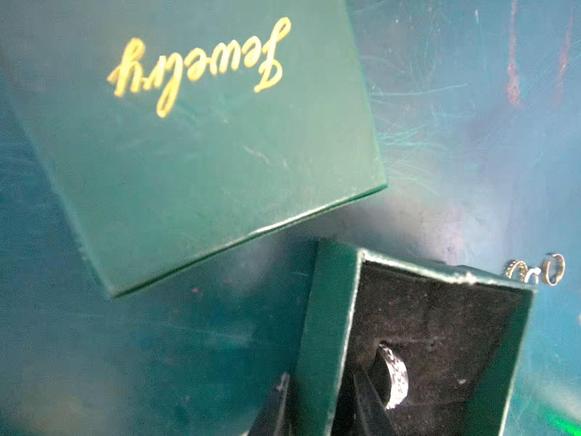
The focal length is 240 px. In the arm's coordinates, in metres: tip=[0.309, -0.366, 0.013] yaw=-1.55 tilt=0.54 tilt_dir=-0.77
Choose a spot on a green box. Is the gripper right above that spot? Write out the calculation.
Green box: pixel (340, 259)
Where the gripper would land: (321, 369)
Gap right in the image ≈ 0.000 m
Gap up in the image ≈ 0.044 m
Image right, in the arm's axes = (cos(yaw), sin(yaw)) = (cos(-1.55), sin(-1.55)) = (0.021, -1.000)
Image up, in the arm's axes = (-sin(yaw), cos(yaw)) = (1.000, 0.021)
Move = gap right × image right + gap up × image up = 0.000 × (0.021, -1.000) + 0.044 × (1.000, 0.021) = (0.044, 0.001) m
Goal = tip + move = (0.309, -0.366) + (0.044, 0.001) = (0.353, -0.365) m
Length of the move = √(0.044² + 0.001²) = 0.044 m
Lined up (within 0.02 m)? 0.044 ≥ 0.02, so no
